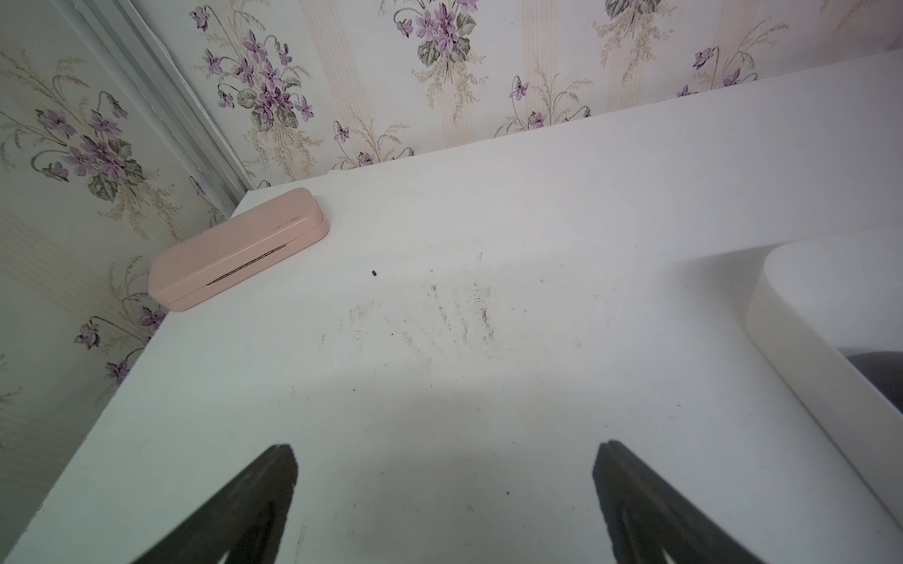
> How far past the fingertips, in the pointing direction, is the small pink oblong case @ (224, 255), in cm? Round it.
21 cm
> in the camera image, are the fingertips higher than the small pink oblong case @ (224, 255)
no
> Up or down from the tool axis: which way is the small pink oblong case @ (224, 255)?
down
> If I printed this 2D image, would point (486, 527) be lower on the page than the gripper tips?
yes
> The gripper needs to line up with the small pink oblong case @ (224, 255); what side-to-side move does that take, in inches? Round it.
left 8 in
